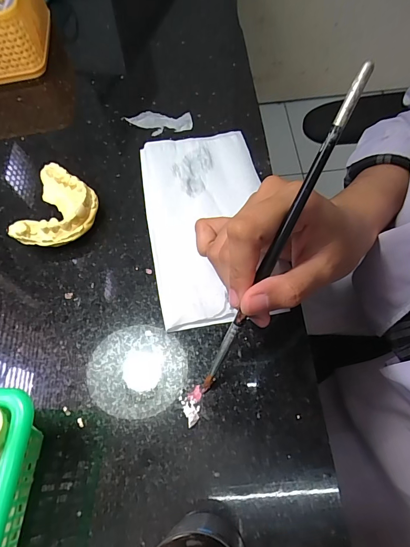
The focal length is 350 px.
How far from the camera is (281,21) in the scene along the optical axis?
1218mm

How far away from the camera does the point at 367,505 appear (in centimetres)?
37.3

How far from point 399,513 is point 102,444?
1.134 feet

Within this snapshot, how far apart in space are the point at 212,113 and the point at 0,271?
0.761 ft

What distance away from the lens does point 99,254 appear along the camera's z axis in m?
0.271

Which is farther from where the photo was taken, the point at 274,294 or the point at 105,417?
the point at 105,417

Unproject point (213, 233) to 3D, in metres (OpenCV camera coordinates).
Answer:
(0.005, -0.026, 0.228)

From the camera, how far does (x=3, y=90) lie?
38.3 centimetres

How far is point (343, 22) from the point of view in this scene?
4.040 feet

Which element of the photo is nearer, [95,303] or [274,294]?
[274,294]

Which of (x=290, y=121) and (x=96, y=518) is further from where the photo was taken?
(x=290, y=121)

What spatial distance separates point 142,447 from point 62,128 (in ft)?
0.956

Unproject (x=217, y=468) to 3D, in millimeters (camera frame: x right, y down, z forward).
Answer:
(7, 112, 200)

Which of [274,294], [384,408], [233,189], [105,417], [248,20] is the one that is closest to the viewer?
[274,294]

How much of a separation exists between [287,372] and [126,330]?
11.0 cm

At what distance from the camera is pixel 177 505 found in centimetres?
19.3

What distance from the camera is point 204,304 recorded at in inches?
9.45

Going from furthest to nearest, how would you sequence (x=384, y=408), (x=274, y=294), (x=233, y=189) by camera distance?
(x=384, y=408) > (x=233, y=189) > (x=274, y=294)

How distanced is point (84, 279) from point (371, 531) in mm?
397

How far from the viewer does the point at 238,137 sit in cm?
31.4

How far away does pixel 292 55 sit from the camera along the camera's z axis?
1.278m

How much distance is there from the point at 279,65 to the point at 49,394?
4.644 feet

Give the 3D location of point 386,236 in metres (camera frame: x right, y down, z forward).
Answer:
(0.130, -0.027, 0.252)
